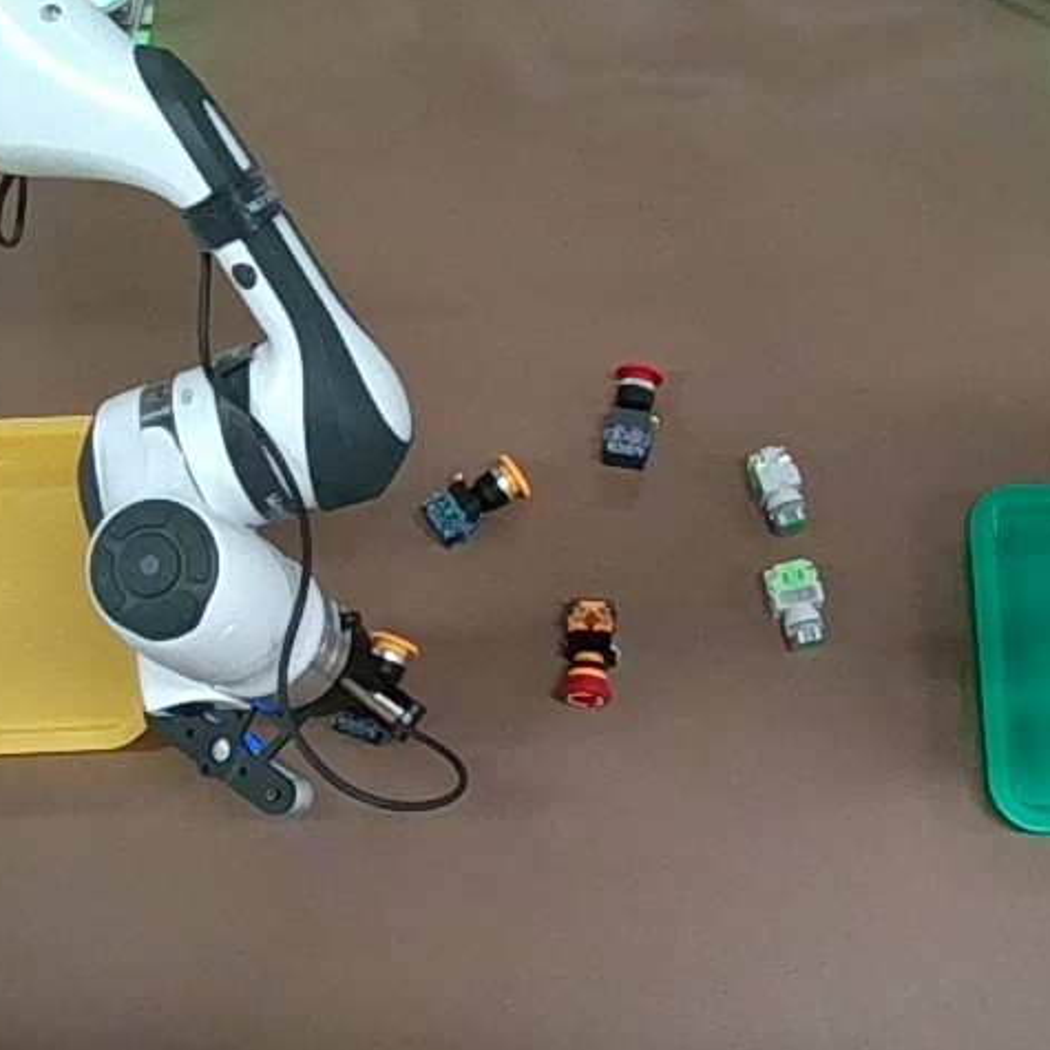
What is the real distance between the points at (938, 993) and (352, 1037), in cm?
40.9
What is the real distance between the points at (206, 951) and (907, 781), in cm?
51.7
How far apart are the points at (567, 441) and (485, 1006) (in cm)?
43.4
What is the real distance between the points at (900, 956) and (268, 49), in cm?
91.8
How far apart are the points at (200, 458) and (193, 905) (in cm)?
40.2
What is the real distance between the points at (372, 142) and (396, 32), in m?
0.110
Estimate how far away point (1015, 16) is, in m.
1.272
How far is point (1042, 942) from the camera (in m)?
1.020
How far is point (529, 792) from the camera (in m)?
1.057
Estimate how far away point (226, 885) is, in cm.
103.3
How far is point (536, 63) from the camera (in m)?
1.244
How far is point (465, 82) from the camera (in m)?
1.241
